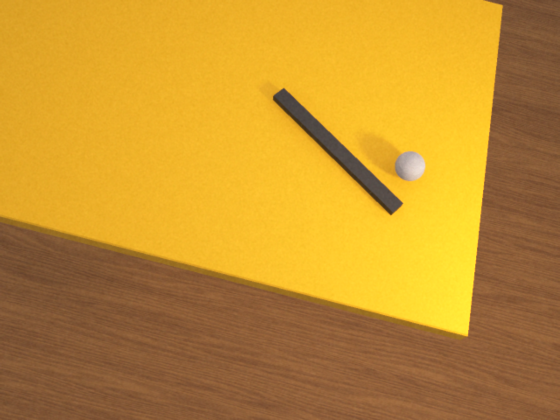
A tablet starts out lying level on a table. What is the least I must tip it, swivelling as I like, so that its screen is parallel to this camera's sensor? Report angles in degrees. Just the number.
24
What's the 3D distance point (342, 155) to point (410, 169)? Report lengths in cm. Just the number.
10
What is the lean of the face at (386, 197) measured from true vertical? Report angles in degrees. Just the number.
89
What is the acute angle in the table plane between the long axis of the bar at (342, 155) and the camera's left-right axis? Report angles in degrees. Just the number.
47
